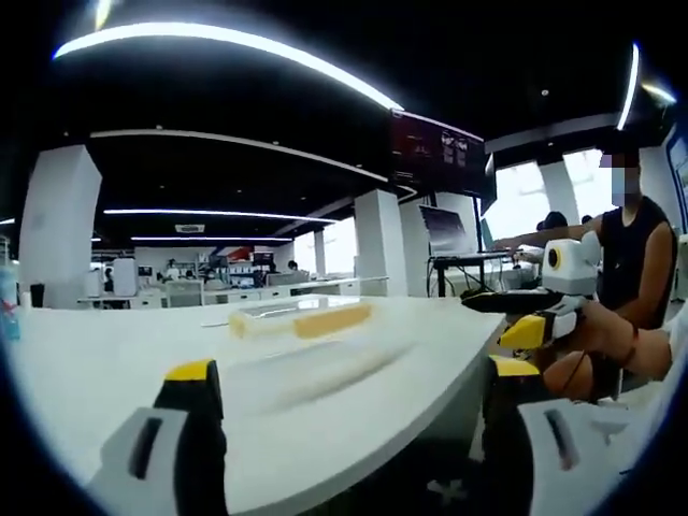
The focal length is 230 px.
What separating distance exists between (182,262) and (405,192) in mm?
6228

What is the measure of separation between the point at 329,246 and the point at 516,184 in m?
4.779

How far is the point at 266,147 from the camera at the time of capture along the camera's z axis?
2.843 meters

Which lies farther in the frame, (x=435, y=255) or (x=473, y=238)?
(x=473, y=238)

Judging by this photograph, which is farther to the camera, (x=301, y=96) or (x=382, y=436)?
(x=301, y=96)

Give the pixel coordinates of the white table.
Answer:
(97,366)

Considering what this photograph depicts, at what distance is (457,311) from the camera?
0.513m

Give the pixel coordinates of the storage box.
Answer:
(301, 320)

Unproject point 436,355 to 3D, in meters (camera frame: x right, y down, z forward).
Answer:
(0.119, 0.134, 0.273)

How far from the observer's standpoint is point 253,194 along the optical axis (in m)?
4.438

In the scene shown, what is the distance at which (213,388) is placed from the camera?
0.072 meters

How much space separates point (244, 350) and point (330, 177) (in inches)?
172.71

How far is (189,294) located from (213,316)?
5.815 feet

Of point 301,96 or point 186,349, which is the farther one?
point 301,96

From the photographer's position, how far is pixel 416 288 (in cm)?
495.4

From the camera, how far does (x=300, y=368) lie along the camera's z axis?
0.904 feet

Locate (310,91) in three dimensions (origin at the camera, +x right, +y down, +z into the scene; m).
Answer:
(-0.470, -1.956, 2.143)

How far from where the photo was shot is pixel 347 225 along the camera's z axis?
5.785 metres

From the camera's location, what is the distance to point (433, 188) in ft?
3.244
